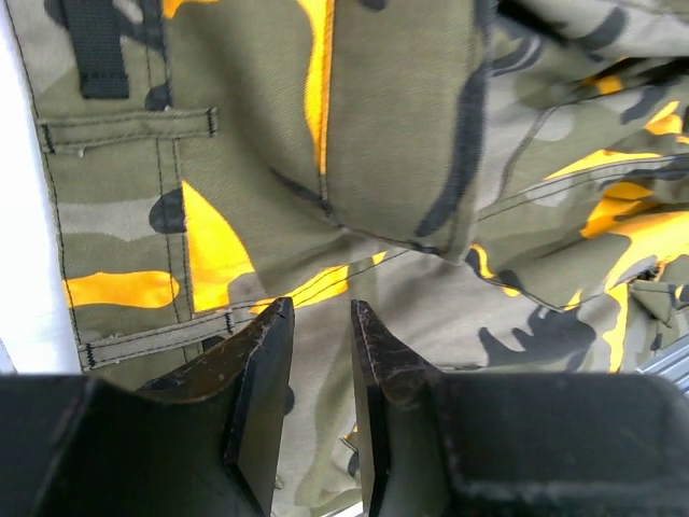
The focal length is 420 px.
So how far away from us is point 547,152 in this picture? (in mm) Roughly is fine.
210 mm
Does point 663,444 lie farther from the camera than point 235,75?
nope
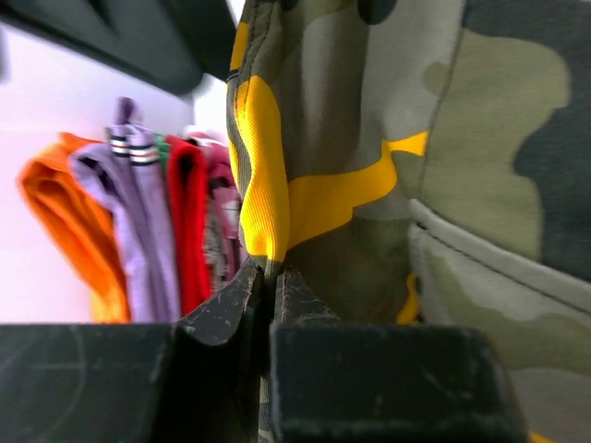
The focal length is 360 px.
So how far away from us is point 195,222 in this picture? (in mm) Roughly is fine.
357 mm
Does point 538,270 lie farther from the camera than point 119,240?
nope
